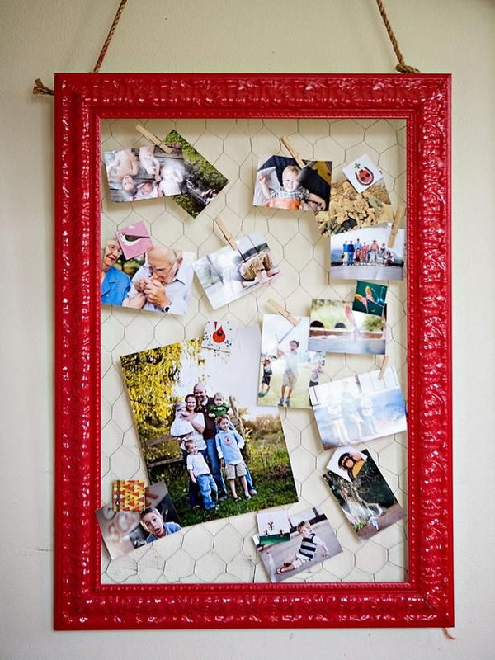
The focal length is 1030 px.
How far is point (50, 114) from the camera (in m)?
1.45
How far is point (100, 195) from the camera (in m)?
1.44
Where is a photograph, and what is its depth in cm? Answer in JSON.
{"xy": [208, 428], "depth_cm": 143.4}
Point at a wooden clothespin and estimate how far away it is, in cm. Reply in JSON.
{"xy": [395, 225], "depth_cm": 143.2}
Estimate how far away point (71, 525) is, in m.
1.43
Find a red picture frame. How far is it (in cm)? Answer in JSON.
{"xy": [421, 358], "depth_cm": 142.6}
